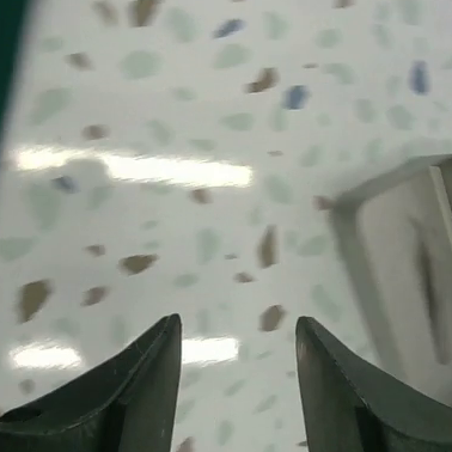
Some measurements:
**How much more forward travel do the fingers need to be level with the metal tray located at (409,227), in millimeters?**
about 146 mm

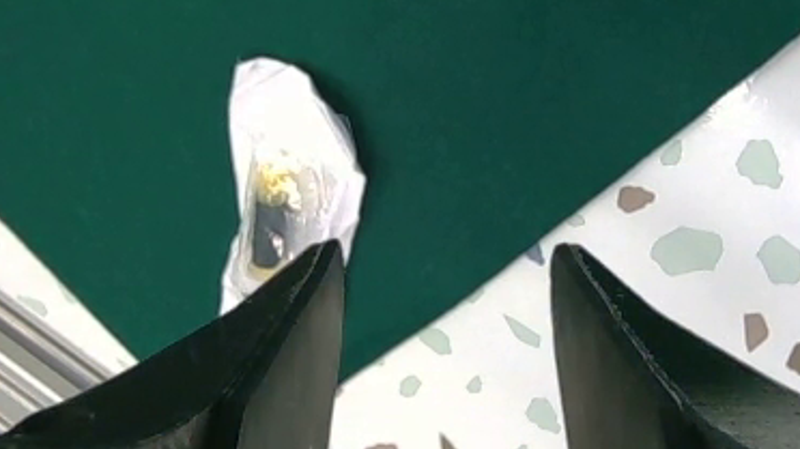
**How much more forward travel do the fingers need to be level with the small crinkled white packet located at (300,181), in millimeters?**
about 91 mm

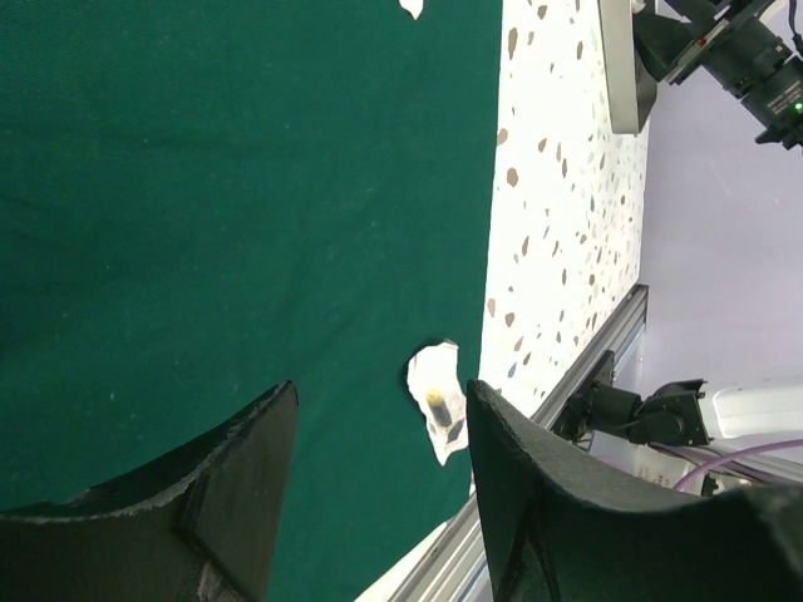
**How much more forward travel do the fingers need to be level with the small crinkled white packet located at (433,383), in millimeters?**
about 112 mm

